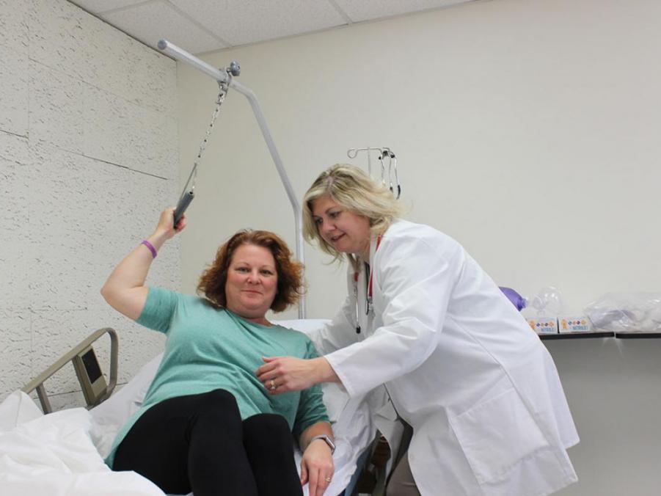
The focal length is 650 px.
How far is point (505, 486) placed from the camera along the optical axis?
1643 mm

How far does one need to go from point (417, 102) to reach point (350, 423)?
1.57 metres

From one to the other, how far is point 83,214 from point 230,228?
2.44 ft

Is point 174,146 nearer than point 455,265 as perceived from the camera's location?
No

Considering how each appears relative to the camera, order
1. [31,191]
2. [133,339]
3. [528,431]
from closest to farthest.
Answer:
[528,431]
[31,191]
[133,339]

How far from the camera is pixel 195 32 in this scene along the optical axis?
3.08 m

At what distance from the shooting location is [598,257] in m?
2.60

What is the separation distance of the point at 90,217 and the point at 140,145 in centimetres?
51

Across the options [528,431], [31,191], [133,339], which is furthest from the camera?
[133,339]

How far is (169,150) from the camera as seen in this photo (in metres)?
3.34

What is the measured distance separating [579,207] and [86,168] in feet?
6.78

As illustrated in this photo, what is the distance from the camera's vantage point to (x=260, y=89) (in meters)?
3.23

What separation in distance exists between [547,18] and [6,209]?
7.51 ft

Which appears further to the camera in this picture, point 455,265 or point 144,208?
point 144,208

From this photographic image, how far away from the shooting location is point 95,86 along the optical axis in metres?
2.88

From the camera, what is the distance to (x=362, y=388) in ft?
5.08

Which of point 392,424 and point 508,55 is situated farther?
point 508,55

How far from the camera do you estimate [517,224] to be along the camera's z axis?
2.72m

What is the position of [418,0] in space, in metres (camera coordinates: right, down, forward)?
(0.38, -1.08, 2.84)

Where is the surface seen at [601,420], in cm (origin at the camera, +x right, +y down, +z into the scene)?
(106, 67, 255)

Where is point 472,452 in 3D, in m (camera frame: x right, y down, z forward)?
(0.36, 0.52, 1.66)

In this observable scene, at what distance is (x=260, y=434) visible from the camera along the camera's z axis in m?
1.45

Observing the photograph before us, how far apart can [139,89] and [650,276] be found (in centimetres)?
242
